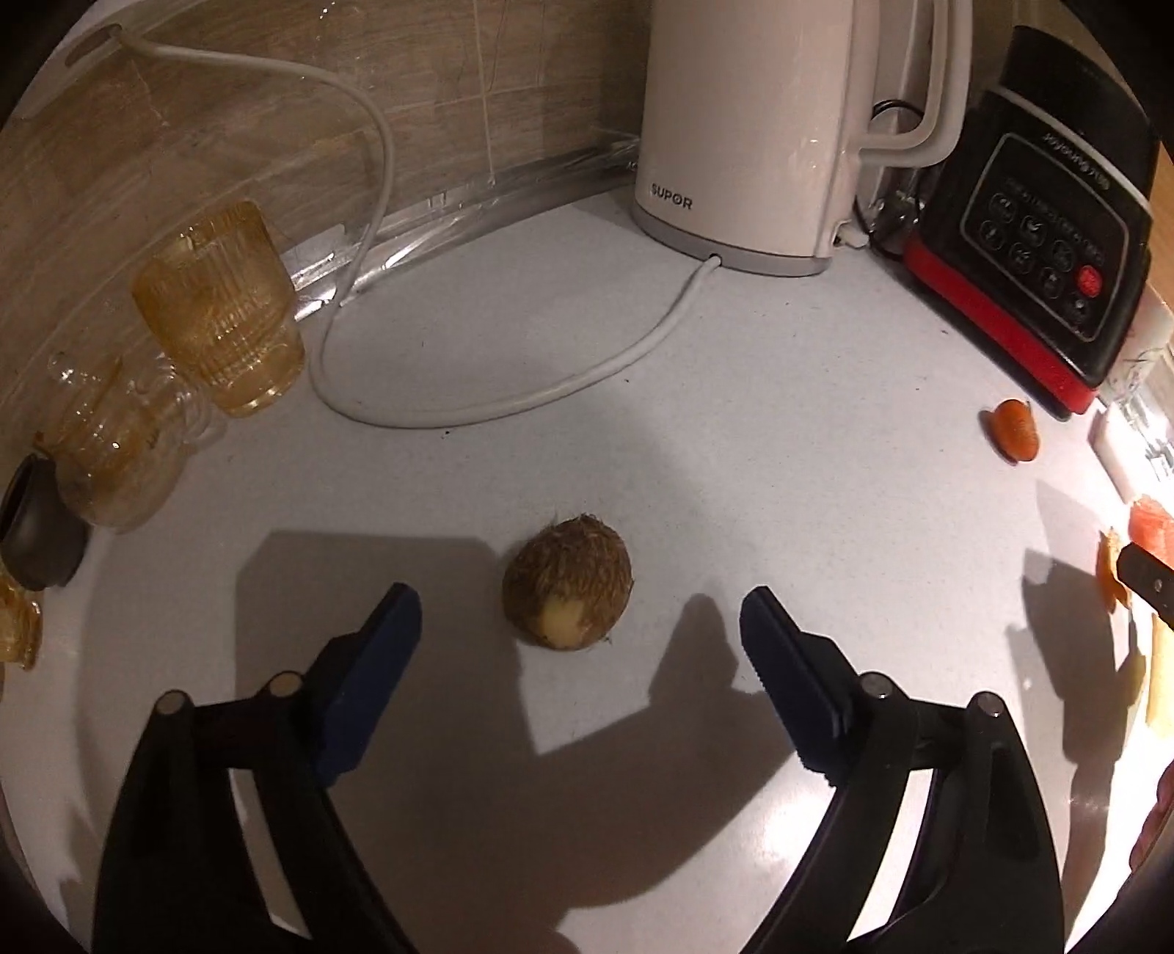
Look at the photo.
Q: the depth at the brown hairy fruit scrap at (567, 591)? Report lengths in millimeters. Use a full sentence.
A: In this image, the depth of the brown hairy fruit scrap at (567, 591) is roughly 107 mm.
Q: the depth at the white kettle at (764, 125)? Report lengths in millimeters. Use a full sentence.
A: In this image, the depth of the white kettle at (764, 125) is roughly 167 mm.
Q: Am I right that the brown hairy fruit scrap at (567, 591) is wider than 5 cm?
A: No
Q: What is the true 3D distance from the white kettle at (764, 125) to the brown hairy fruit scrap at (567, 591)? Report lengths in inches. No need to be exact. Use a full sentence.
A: The distance separating the white kettle at (764, 125) and the brown hairy fruit scrap at (567, 591) is roughly 10 in.
